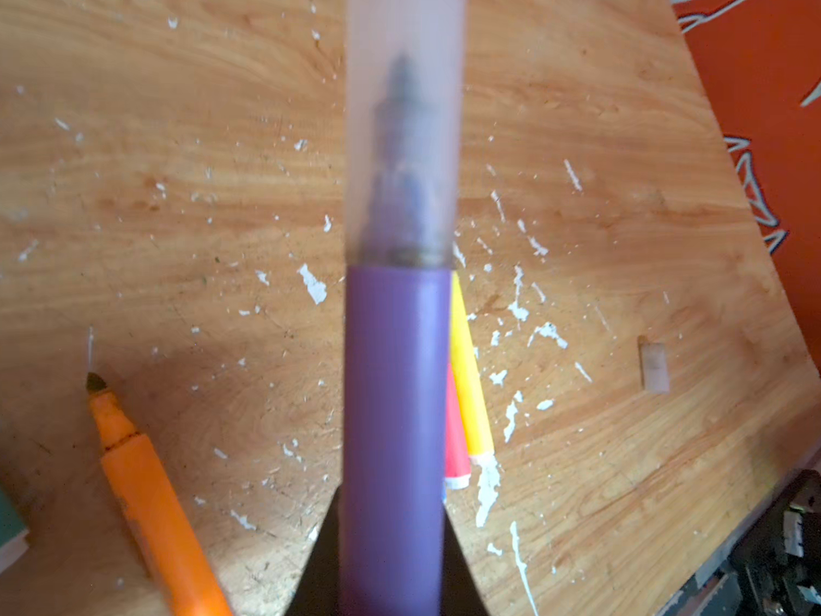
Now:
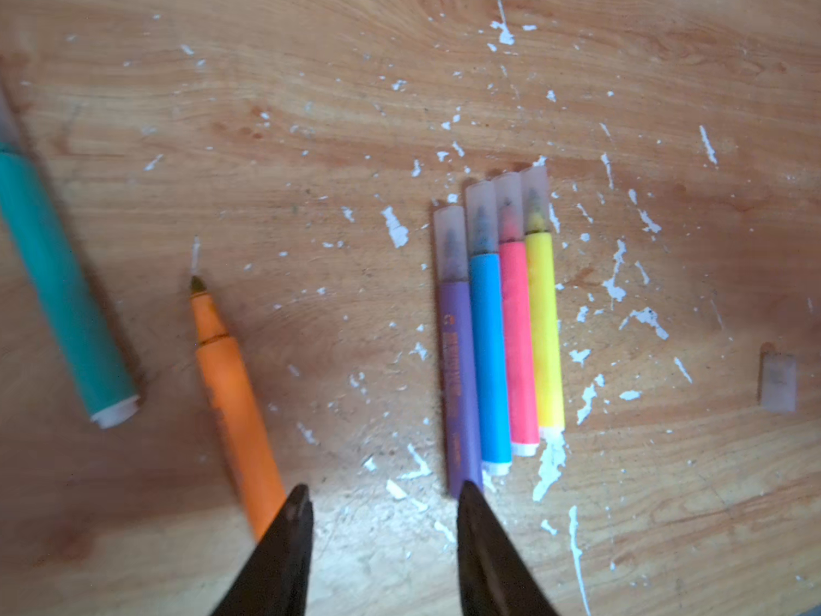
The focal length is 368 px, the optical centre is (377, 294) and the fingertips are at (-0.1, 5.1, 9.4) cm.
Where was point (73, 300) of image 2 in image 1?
out of view
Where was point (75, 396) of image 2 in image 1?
out of view
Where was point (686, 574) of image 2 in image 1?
[613, 557]
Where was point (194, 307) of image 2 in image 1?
[93, 409]
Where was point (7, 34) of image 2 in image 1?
out of view
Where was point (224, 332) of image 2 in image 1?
[133, 430]
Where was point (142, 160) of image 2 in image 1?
[13, 250]
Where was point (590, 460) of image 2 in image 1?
[521, 474]
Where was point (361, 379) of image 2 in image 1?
[295, 446]
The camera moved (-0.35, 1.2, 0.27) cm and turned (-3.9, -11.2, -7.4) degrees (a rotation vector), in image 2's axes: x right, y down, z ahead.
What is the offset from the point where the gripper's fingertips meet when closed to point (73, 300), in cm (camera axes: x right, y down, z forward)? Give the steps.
Same point in image 1: out of view, so can't triangulate
Estimated depth ≈ 13.1 cm
Right of the camera = (x - centre x) × depth / focal length = (73 - 377) × 13.1 / 368 = -10.8 cm
Down from the camera = (y - centre y) × depth / focal length = (300 - 294) × 13.1 / 368 = 0.2 cm
From the fingertips = (right, down, depth) - fingertips = (-10.8, 0.2, 13.1) - (-0.1, 5.1, 9.4) = (-10.7, -4.9, 3.7) cm
Between the fingers? no
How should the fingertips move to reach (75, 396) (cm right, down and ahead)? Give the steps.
Same point in image 1: out of view, so can't triangulate
Estimated depth ≈ 13.7 cm
Right of the camera ≈ -11.3 cm
Down from the camera ≈ 3.6 cm
From the fingertips = (right, down, depth) - fingertips = (-11.3, 3.6, 13.7) - (-0.1, 5.1, 9.4) = (-11.2, -1.5, 4.3) cm
Between the fingers? no
